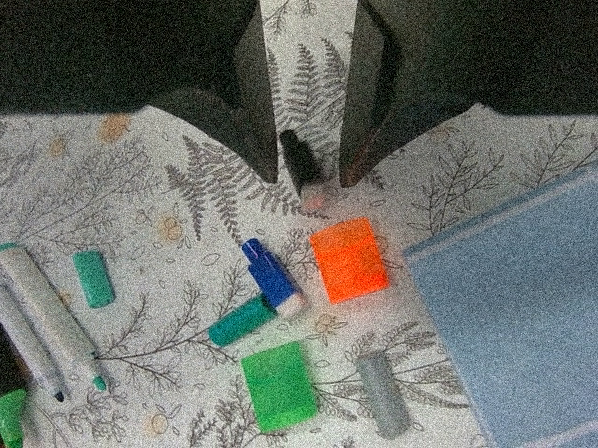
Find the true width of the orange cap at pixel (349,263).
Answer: I'd say 2.5 centimeters.
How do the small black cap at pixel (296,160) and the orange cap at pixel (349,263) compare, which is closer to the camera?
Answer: The orange cap, it seems.
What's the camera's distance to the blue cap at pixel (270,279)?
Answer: About 16.1 centimeters.
